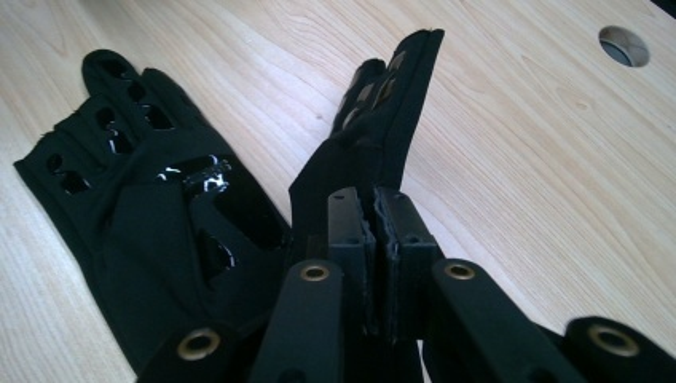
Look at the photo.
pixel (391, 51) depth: 271 mm
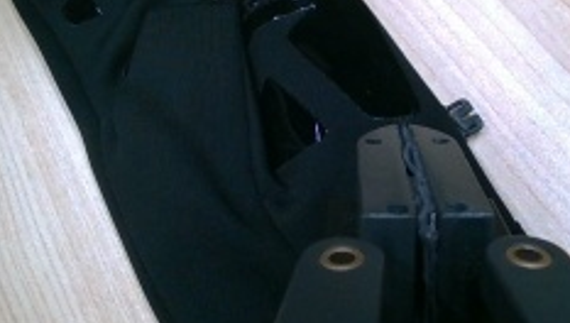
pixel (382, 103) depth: 148 mm
